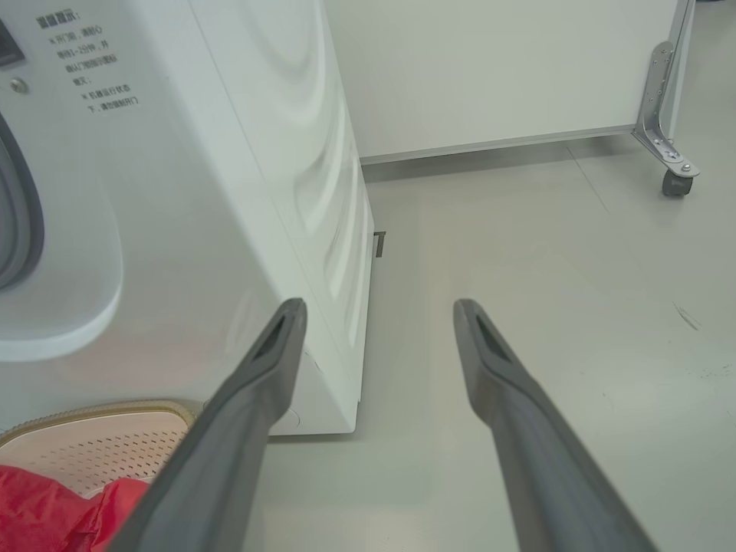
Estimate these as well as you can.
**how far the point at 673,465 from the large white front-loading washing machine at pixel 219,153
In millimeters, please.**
477 millimeters.

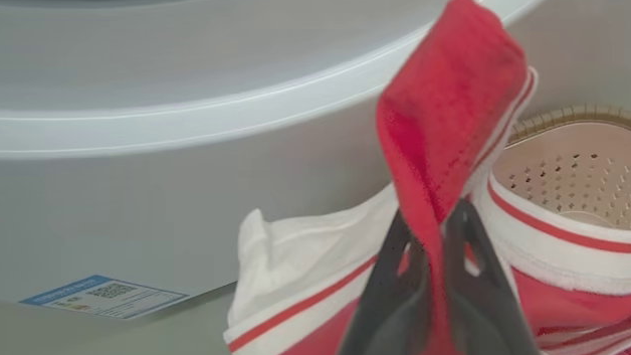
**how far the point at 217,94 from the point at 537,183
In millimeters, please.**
207 millimeters.

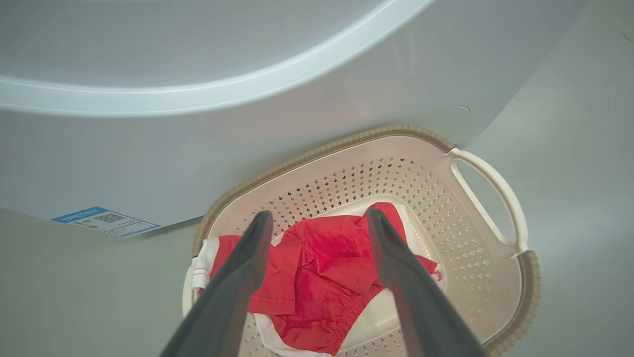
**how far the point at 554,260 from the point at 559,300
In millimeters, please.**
51 millimeters.

